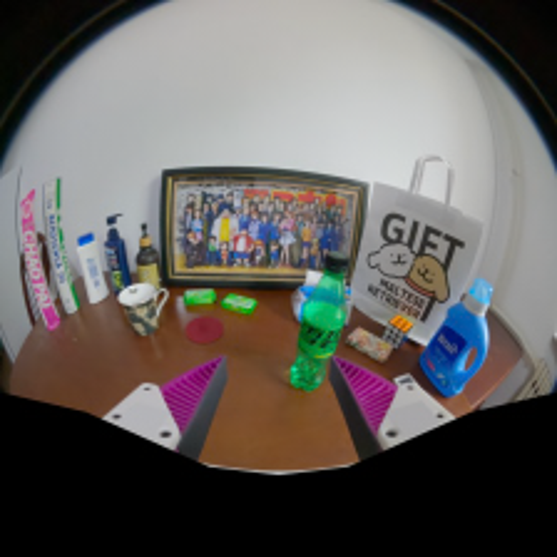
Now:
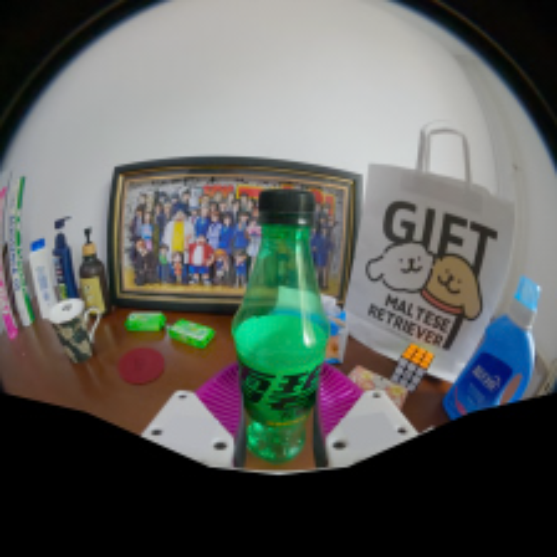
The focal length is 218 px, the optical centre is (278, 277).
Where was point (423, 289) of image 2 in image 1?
[407, 277]
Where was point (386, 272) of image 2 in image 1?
[381, 262]
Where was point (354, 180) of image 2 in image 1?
[362, 187]
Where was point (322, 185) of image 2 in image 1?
[337, 191]
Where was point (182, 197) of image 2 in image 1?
[227, 198]
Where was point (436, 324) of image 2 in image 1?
[415, 302]
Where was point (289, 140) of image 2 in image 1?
[311, 151]
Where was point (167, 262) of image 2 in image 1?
[215, 249]
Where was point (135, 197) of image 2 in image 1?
[184, 196]
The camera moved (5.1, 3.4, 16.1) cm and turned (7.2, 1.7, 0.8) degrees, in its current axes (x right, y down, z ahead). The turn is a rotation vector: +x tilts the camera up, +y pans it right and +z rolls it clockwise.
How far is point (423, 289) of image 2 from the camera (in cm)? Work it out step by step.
In image 1: (407, 277)
Lens distortion: too large to triangulate
Depth ~ 31.1 cm
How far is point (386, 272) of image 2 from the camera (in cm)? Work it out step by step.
In image 1: (381, 262)
Lens distortion: too large to triangulate
Depth ~ 36.1 cm
